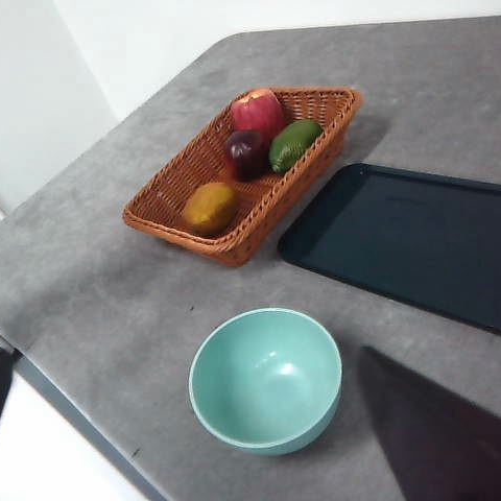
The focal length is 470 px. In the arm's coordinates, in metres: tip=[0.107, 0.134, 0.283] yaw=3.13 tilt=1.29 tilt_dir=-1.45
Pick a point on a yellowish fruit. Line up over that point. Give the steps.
Yellowish fruit: pixel (208, 207)
Where the gripper would land: below the image
Error right in the image ≈ -0.059 m
Error up in the image ≈ 0.377 m
Image right, in the arm's axes = (cos(yaw), sin(yaw)) = (cos(3.13), sin(3.13)) = (-1.000, 0.012)
Image up, in the arm's axes = (-sin(yaw), cos(yaw)) = (-0.012, -1.000)
Move = error right * image right + error up * image up = -0.059 * (-1.000, 0.012) + 0.377 * (-0.012, -1.000) = (0.054, -0.378) m
New position = tip + move = (0.107, 0.134) + (0.054, -0.378) = (0.161, -0.244) m
Distance to move = sqrt(0.054^2 + (-0.378)^2) = 0.382 m
Lined up to begin with (within 0.02 m)? 0.382 >= 0.02, so no
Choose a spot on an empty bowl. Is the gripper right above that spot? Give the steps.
Empty bowl: pixel (265, 379)
Where the gripper would land: below the image
Error right in the image ≈ -0.035 m
Error up in the image ≈ 0.167 m
Image right, in the arm's axes = (cos(yaw), sin(yaw)) = (cos(3.13), sin(3.13)) = (-1.000, 0.012)
Image up, in the arm's axes = (-sin(yaw), cos(yaw)) = (-0.012, -1.000)
Move = error right * image right + error up * image up = -0.035 * (-1.000, 0.012) + 0.167 * (-0.012, -1.000) = (0.033, -0.167) m
New position = tip + move = (0.107, 0.134) + (0.033, -0.167) = (0.140, -0.033) m
Distance to move = sqrt(0.033^2 + (-0.167)^2) = 0.170 m
Lined up (within 0.02 m)? 0.170 >= 0.02, so no
